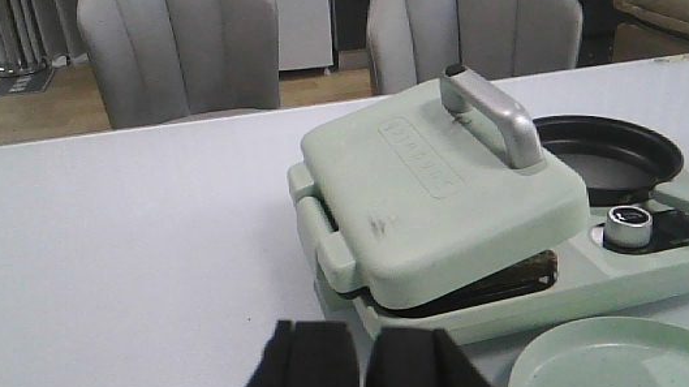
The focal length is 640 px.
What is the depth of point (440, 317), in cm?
43.5
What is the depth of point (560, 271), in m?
0.47
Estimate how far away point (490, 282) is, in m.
0.45
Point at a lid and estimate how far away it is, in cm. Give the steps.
Position in the image: (438, 197)
Edge pixels: (312, 240), (538, 144)
Size in pixels = √((538 - 312)² + (240 - 144)²) = 246 px
Actual size ≈ 18.1 cm
Distance = focal length · actual size / size in pixels = 640 · 18.1 / 246 = 47.1 cm
